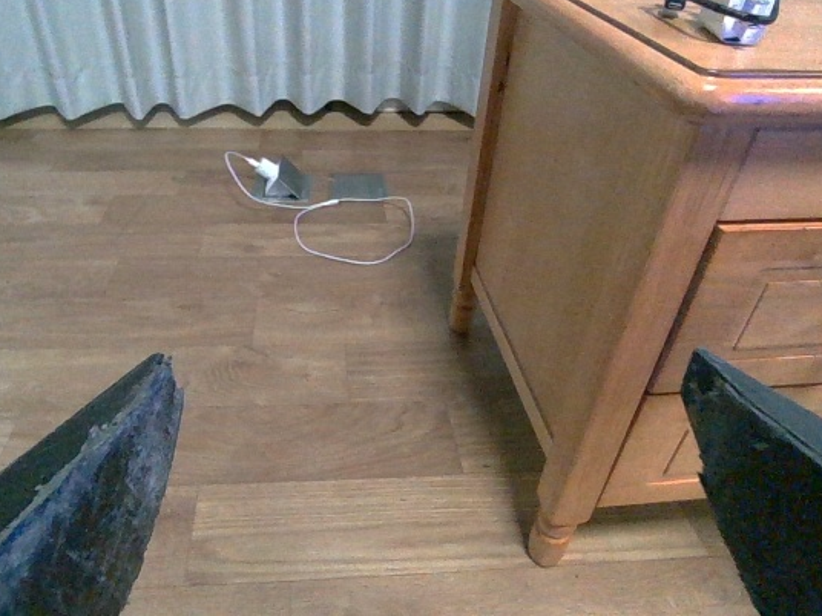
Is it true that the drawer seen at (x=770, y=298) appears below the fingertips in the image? no
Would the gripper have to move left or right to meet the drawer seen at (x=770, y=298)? right
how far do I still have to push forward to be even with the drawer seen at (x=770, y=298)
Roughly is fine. roughly 27cm
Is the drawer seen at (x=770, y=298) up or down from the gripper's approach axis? down
